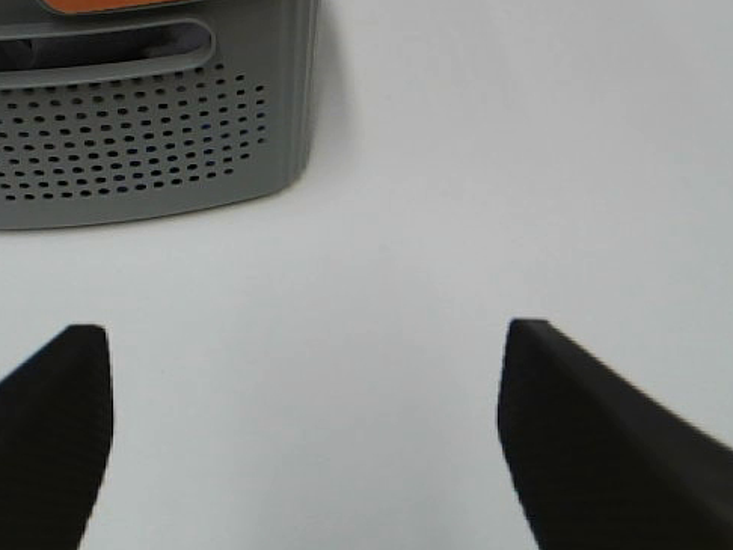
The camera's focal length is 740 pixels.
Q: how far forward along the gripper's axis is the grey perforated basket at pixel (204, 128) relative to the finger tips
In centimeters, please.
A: 29
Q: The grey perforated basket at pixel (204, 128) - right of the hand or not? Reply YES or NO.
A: NO
